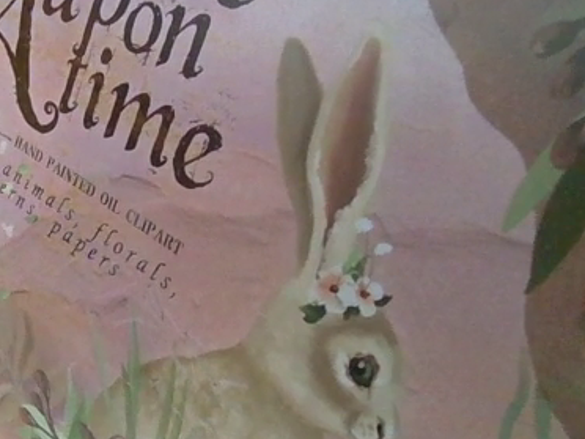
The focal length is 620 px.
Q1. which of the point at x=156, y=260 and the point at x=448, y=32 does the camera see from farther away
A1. The point at x=156, y=260.

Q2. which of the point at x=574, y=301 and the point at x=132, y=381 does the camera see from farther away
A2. The point at x=132, y=381.

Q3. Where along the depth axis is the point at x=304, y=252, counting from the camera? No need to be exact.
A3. 9 centimetres.

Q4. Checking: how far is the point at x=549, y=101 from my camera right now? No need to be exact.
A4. 7 centimetres.

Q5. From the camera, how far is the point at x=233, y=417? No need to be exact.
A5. 9 centimetres.

